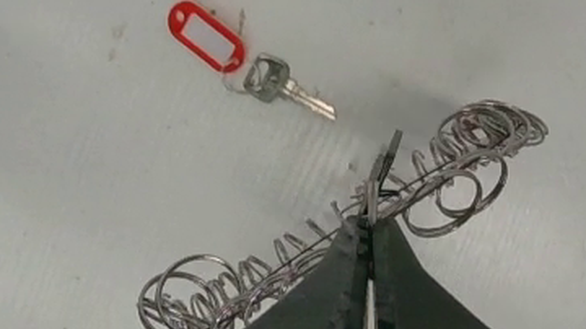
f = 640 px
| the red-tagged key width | 2 centimeters |
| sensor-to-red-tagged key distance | 34 centimeters |
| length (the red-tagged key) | 5 centimeters |
